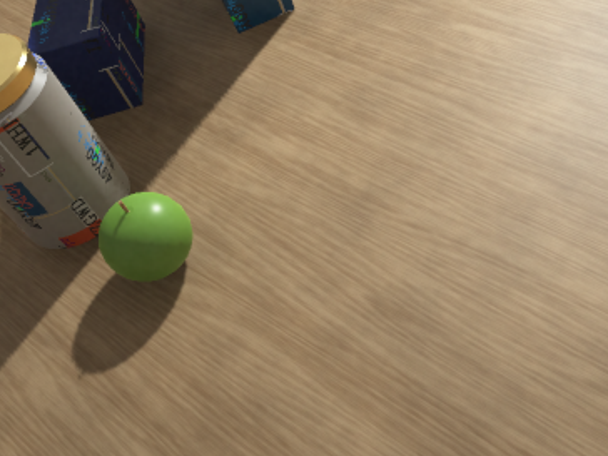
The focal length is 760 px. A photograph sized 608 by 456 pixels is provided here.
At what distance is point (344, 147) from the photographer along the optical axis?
1.866ft

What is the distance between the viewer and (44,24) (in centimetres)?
64.1

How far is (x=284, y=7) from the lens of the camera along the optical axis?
2.253 feet

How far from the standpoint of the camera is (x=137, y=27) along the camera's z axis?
0.715 metres

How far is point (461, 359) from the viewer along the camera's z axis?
1.441 ft

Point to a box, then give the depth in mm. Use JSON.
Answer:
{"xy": [91, 37], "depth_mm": 610}

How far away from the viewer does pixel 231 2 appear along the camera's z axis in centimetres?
66.7

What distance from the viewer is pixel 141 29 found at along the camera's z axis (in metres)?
0.724

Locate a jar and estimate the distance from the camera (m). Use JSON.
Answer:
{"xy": [20, 137], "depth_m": 0.500}

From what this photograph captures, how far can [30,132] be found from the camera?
0.503 m
